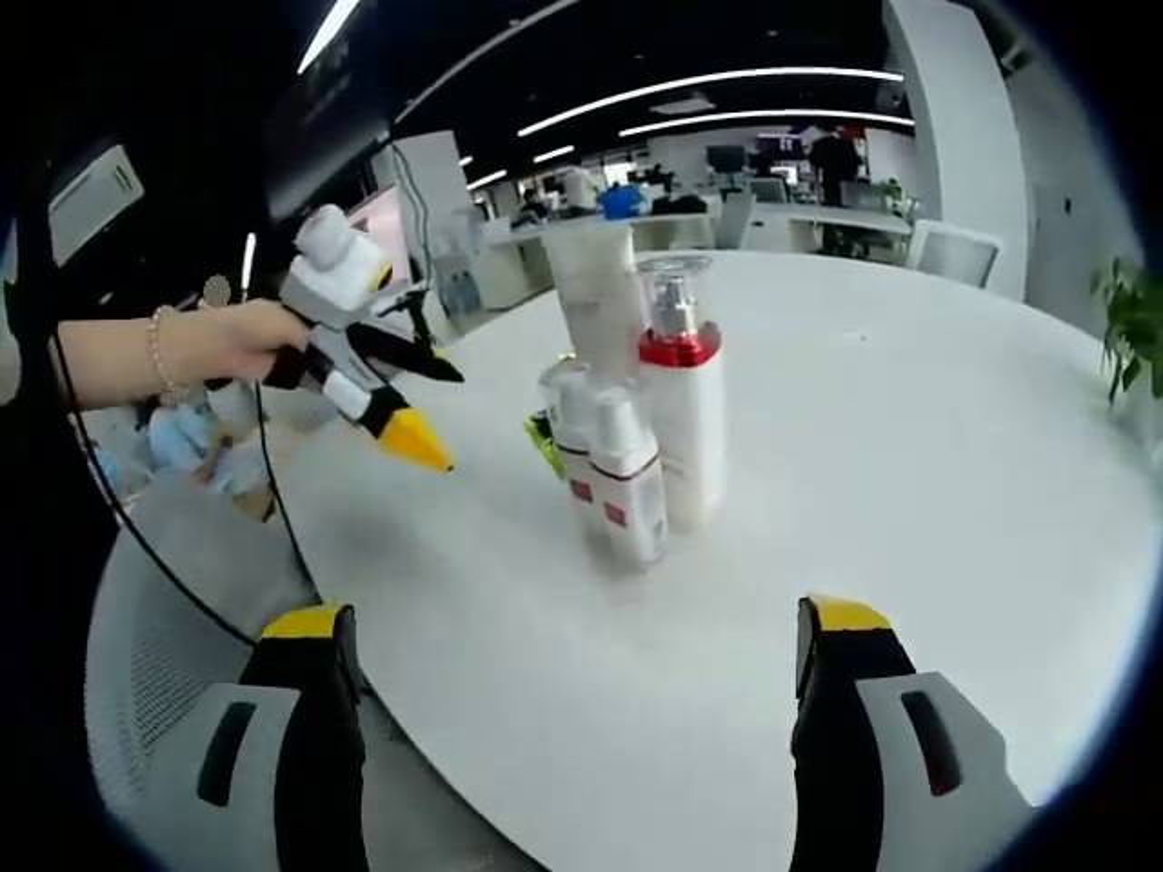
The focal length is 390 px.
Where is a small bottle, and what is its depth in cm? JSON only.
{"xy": [624, 449], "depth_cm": 17.8}
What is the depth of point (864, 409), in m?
0.290
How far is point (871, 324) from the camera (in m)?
0.423
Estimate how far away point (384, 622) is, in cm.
23.2
